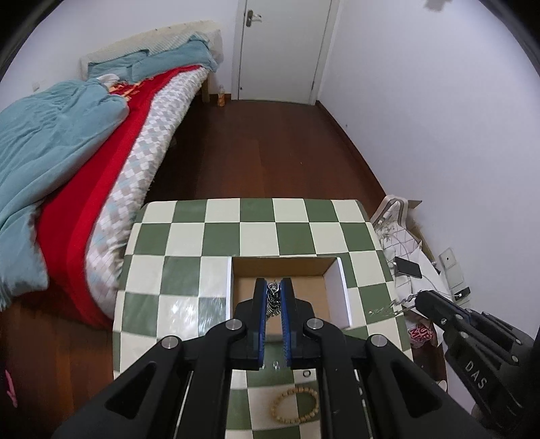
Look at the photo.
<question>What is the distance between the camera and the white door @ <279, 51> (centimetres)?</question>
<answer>Along the camera's viewing axis, the white door @ <279, 51> is 145.0 centimetres out.</answer>
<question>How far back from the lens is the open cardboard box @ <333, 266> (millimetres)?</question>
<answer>The open cardboard box @ <333, 266> has a depth from the camera of 338 millimetres.</answer>
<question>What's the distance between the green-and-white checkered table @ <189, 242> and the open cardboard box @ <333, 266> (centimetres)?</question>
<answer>The estimated distance from the open cardboard box @ <333, 266> to the green-and-white checkered table @ <189, 242> is 27.4 centimetres.</answer>
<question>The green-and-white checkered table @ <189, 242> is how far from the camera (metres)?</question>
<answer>Along the camera's viewing axis, the green-and-white checkered table @ <189, 242> is 0.384 metres out.</answer>
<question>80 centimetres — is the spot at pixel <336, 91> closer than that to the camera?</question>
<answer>no</answer>
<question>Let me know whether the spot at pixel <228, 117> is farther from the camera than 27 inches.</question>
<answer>yes</answer>
